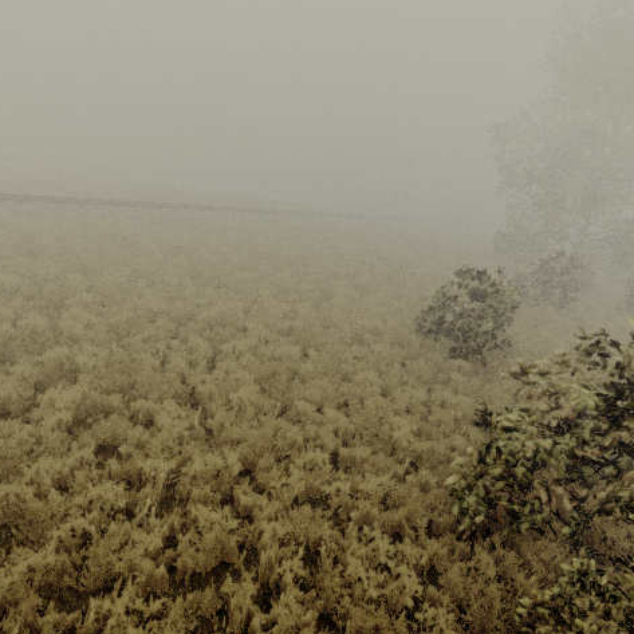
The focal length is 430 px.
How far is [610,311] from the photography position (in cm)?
2143

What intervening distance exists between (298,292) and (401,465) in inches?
422

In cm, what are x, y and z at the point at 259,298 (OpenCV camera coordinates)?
(-203, -71, 1531)

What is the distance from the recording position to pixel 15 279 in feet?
43.1

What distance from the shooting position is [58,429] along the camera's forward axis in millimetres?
7335

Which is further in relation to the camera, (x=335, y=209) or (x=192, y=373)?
(x=335, y=209)

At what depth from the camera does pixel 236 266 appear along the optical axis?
719 inches

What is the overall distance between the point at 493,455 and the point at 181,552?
13.5ft

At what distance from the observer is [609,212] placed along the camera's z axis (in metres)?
26.8

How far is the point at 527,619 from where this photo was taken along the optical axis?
15.1 ft

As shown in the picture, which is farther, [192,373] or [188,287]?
[188,287]

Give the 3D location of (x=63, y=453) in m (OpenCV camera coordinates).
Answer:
(-3.85, 2.06, 6.87)

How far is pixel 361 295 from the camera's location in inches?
667

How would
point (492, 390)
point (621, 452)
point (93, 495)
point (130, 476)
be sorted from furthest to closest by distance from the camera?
1. point (492, 390)
2. point (130, 476)
3. point (93, 495)
4. point (621, 452)

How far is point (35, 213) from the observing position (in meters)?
23.2

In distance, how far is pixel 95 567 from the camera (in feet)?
15.4

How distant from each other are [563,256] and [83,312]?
20.6 meters

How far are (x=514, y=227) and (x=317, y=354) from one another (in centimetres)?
2508

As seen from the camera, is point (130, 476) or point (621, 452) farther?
point (130, 476)

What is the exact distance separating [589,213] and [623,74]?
9.99 metres

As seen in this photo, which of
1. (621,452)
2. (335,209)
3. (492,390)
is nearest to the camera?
(621,452)

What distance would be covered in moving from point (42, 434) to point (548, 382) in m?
7.52

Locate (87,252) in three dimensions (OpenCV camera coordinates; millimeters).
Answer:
(-9458, -2721, 17994)
